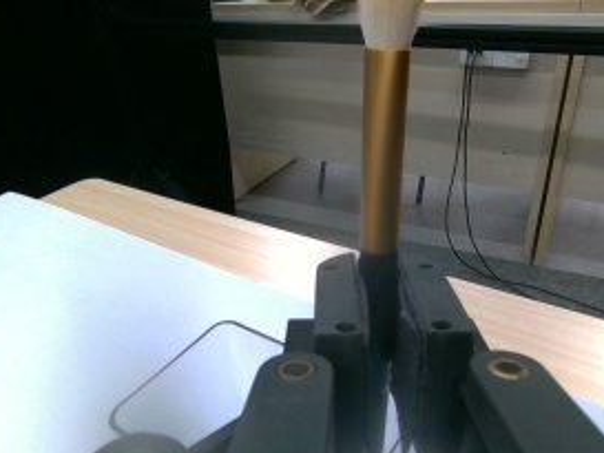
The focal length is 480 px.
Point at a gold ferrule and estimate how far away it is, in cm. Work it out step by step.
Position in the image: (377, 171)
Edges: (377, 253), (387, 50)
Apparent size = √((387 − 377)² + (253 − 50)²) = 203 px
True size ≈ 3.3 cm
Depth = focal length × true size / apparent size = 480 × 3.3 / 203 = 7.8 cm
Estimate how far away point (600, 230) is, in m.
1.60
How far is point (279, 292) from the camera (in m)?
0.38
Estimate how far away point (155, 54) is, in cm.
128.8
